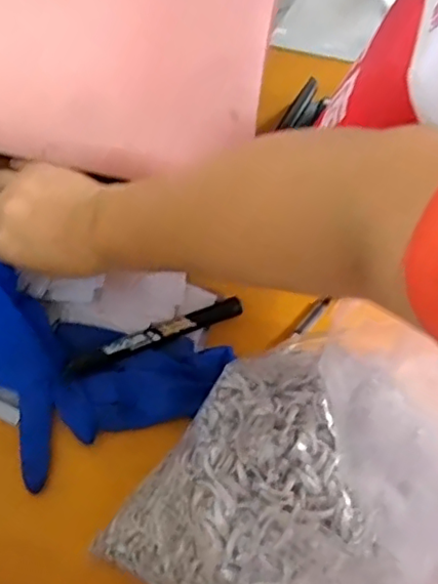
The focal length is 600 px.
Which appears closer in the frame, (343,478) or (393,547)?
(393,547)

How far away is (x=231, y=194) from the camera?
0.284 metres

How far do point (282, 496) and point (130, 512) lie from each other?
0.416 feet

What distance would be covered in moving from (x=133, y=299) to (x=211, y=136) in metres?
0.137

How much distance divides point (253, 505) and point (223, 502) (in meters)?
0.017

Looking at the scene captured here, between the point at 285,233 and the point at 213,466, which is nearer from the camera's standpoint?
the point at 285,233

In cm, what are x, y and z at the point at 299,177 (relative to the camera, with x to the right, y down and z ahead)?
(3.3, -4.8, 26.5)

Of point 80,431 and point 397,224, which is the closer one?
point 397,224

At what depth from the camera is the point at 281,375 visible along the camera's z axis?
37.4cm

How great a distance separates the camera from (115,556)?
0.392 metres

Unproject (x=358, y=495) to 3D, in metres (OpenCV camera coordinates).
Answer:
(0.074, 0.109, 0.320)

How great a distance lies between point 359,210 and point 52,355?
0.261 metres

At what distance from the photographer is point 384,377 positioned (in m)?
0.357

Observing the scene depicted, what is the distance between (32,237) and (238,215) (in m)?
0.162

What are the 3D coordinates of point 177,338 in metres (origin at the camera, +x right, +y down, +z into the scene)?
(-0.032, 0.037, 0.457)

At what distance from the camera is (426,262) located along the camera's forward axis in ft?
0.719

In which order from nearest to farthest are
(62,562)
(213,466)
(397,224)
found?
(397,224) → (213,466) → (62,562)

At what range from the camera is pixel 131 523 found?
38.5cm

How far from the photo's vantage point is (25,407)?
0.420 metres

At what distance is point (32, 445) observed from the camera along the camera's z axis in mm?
417

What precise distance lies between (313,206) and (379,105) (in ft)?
0.402

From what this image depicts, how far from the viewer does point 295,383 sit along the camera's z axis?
1.212 ft

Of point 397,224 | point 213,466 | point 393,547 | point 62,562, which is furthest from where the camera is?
point 62,562
